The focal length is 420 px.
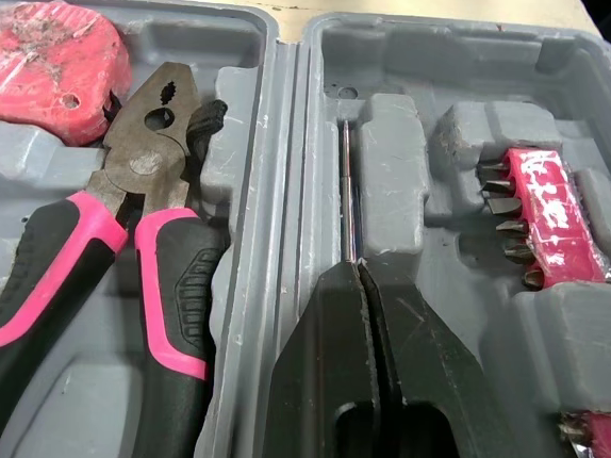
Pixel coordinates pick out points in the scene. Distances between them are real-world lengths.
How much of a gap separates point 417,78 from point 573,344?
0.105m

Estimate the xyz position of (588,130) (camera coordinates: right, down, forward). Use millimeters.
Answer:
(98, -34, 141)

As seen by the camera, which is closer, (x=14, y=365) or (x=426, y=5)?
(x=14, y=365)

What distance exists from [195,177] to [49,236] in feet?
0.126

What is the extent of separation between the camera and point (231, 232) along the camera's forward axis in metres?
0.103

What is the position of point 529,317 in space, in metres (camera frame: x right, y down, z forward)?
(0.054, 0.021, 0.097)

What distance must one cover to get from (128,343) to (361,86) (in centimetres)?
11.3

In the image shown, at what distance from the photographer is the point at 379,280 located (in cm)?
8.7

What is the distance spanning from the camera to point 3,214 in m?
0.115

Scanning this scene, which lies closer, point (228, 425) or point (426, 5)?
point (228, 425)

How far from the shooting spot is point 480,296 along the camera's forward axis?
10.9 cm

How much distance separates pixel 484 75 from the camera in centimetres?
15.4

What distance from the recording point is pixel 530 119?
131mm

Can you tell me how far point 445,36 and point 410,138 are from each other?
55 mm

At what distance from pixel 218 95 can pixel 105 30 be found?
4.9 centimetres

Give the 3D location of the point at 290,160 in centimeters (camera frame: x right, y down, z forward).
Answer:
(-0.4, -1.9, 11.4)

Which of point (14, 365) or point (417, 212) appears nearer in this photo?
point (14, 365)

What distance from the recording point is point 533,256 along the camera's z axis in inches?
4.17

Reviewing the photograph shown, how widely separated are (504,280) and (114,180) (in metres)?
0.105

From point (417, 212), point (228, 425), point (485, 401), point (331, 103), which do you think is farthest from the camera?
point (331, 103)

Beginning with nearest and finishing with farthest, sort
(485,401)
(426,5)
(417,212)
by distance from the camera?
1. (485,401)
2. (417,212)
3. (426,5)

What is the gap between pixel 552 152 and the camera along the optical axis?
123 millimetres

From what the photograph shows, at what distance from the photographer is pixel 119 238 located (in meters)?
0.107
